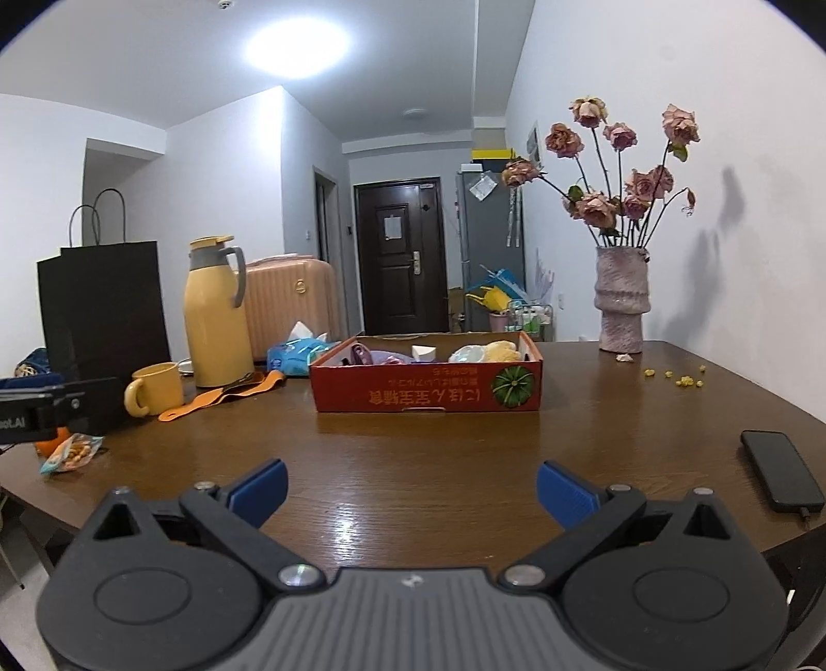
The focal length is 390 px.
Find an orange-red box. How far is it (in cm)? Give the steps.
Pixel: (342, 387)
Endpoints: (309, 374), (542, 371)
Size in the image = sqrt((542 - 309)^2 + (374 - 371)^2) = 233 px
Real size ≈ 32.3 cm
Depth = focal length * real size / size in the image = 390 * 32.3 / 233 = 54.1 cm
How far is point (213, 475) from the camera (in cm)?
38.2
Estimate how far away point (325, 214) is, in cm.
410.5
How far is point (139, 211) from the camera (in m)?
2.898
